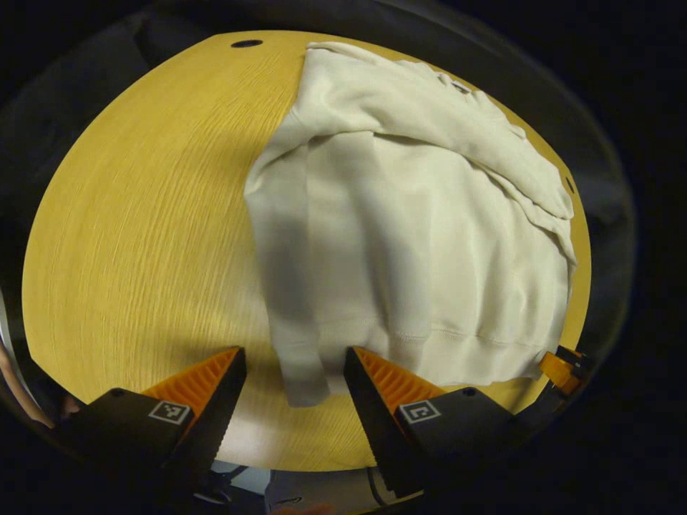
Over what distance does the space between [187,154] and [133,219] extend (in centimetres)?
7.2

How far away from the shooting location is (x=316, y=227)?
0.482 feet

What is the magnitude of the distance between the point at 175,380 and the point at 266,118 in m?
0.21

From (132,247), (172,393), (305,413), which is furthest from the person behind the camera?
(305,413)

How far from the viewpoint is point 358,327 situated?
15.0 cm

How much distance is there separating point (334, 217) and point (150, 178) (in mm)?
148

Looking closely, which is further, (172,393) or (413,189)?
(413,189)

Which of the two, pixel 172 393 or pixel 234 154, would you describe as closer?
pixel 172 393

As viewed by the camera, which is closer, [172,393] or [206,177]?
[172,393]

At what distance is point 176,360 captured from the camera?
0.12m

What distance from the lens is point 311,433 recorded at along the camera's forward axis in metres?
0.15

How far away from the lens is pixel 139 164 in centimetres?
11.5

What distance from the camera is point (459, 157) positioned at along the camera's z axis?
0.18 m

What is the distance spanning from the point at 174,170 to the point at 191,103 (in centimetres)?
8.9

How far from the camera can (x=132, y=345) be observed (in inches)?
4.26

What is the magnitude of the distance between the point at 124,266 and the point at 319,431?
0.23 m

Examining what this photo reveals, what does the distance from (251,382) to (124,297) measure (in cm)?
12.4

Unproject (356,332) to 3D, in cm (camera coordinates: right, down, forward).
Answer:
(1.0, 5.8, 15.0)

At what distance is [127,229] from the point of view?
11.3 centimetres

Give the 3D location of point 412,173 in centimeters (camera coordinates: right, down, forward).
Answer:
(5.5, -7.2, 16.0)

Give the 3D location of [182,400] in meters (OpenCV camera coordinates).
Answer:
(-0.063, 0.069, 0.059)

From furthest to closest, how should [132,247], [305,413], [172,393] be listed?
[305,413] > [132,247] > [172,393]

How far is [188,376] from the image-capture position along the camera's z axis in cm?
8.2
